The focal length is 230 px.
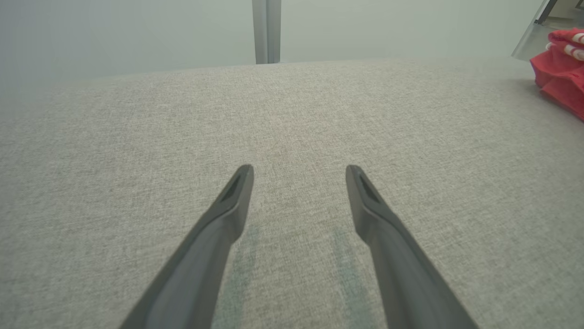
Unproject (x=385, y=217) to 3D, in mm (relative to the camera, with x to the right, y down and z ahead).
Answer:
(31, 17, 75)

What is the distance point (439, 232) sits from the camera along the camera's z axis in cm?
13.2

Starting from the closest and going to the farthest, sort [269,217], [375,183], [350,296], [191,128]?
[350,296] → [269,217] → [375,183] → [191,128]

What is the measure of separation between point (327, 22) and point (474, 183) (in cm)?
59.8

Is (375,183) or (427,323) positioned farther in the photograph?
(375,183)

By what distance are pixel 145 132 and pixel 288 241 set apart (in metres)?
0.145

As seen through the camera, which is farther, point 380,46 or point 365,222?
point 380,46

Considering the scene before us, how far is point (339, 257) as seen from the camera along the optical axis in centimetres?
12.0

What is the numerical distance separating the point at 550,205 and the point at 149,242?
0.256 meters

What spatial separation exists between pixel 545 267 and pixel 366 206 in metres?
0.132

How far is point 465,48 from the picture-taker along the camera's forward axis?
782 millimetres

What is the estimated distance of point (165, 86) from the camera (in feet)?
0.809

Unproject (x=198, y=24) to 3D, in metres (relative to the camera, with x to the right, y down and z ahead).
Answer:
(-0.214, -0.322, 0.514)

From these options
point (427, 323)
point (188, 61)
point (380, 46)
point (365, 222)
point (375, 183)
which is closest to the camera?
point (427, 323)

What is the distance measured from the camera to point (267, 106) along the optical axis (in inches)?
8.53

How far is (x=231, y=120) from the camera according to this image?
198 mm

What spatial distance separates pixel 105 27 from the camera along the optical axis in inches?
18.24

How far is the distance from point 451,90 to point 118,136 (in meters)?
0.344

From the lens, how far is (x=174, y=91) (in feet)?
0.770

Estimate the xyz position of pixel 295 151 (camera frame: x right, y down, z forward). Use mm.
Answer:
(3, -10, 172)

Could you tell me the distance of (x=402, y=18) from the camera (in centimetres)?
65.2

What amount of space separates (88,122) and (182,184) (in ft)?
0.402
